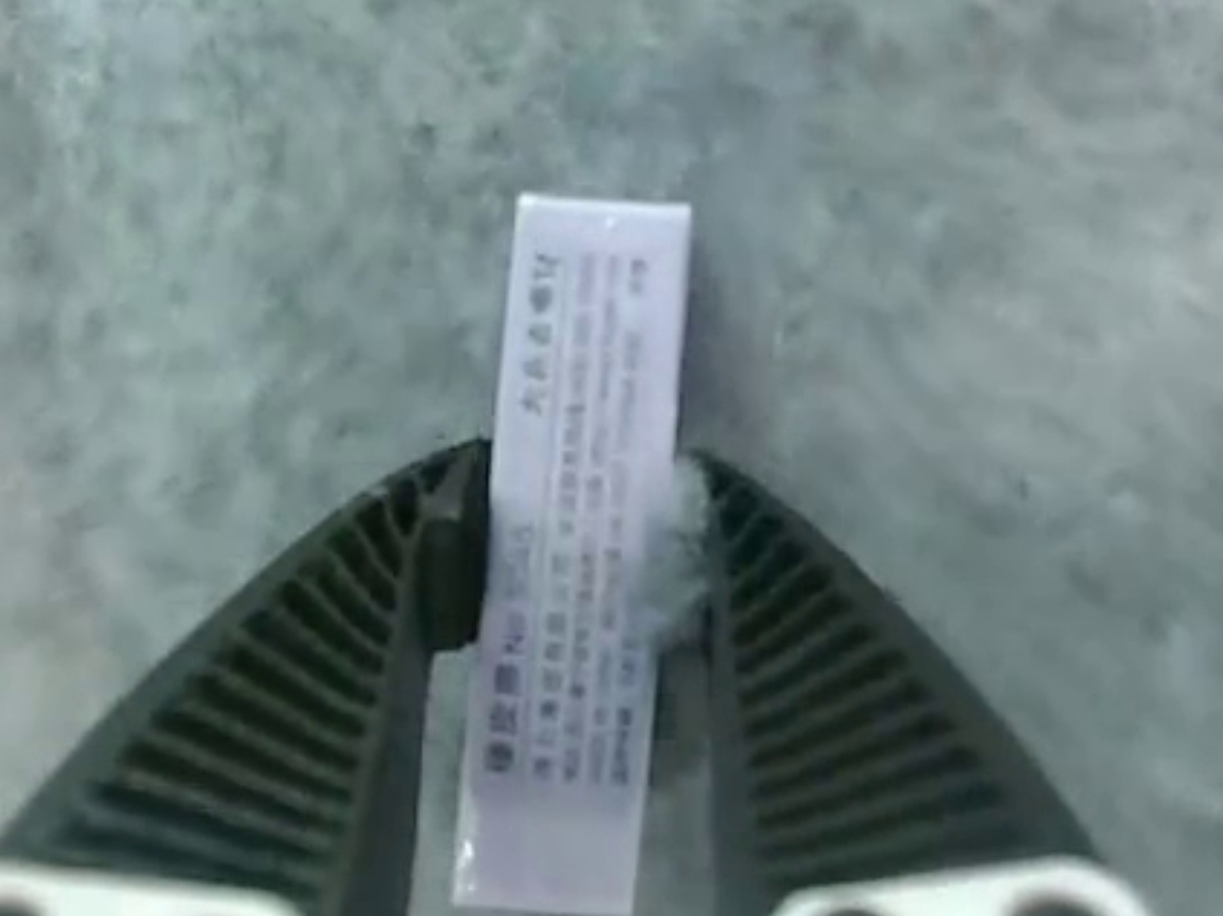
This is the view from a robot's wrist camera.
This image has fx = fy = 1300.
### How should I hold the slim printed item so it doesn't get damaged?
Gently by its long sides, without squeezing hard.

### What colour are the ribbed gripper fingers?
Dark grey to black.

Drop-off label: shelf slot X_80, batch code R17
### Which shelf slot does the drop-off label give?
The label gives shelf slot X_80.

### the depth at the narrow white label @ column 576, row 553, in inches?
approximately 4.9 in

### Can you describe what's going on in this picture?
A long, narrow white item with rows of small printed text sits between two dark, ribbed gripper fingers. Behind it is a mottled grey-green surface. The picture is blurry, so the print is hard to read.

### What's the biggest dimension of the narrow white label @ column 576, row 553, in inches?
approximately 2.8 in

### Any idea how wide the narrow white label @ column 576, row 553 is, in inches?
approximately 0.7 in

